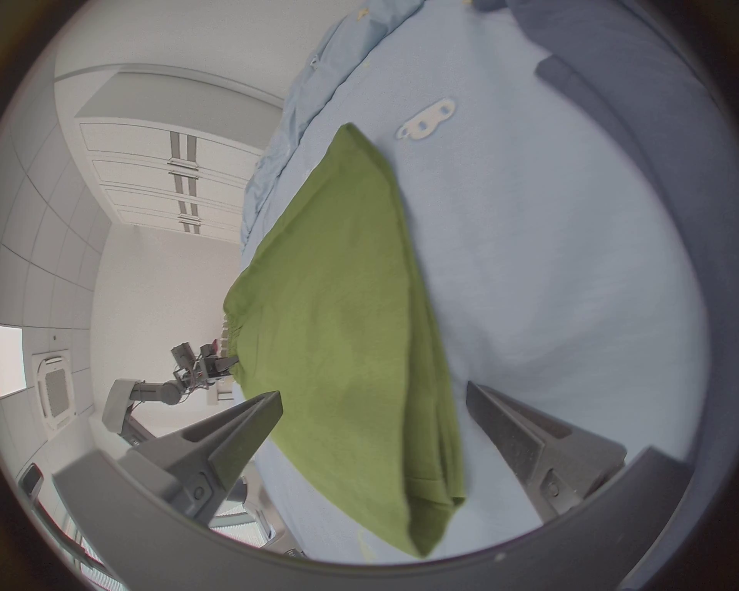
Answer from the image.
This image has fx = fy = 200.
If you measured straight from the point at <376, 313> to the point at <455, 440> with a ruler, what would you get? Measure in meters. Round it.
Straight line: 0.07 m.

need distance the point at <436, 419> to the point at <531, 272>
Measure in meters. Round it.
Around 0.07 m.

What depth would a depth sensor at the camera report for the point at <538, 275>? Measure in meters. Round it.
Around 0.06 m.

What's the camera depth reading for the point at <271, 246>? Measure in meters. Round it.
It's roughly 0.23 m from the lens.

Are the camera and the point at <531, 272> more than 0.16 m apart? Write 1 for yes and 0 for no.
0

